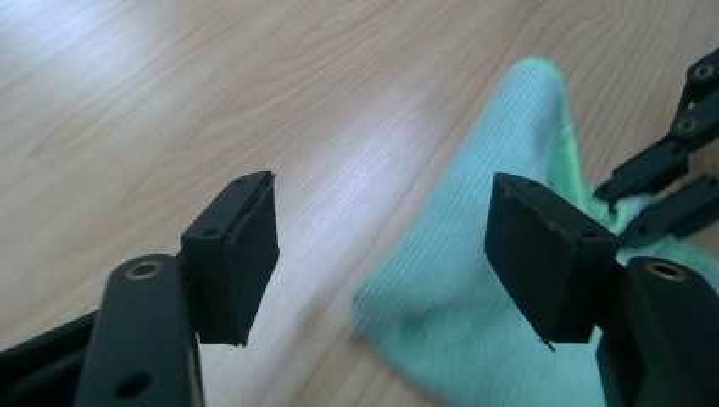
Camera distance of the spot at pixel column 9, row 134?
Close to 181 mm.

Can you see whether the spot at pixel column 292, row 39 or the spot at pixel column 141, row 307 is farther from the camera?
the spot at pixel column 292, row 39

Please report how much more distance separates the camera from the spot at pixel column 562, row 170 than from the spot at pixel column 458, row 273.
by 31 mm

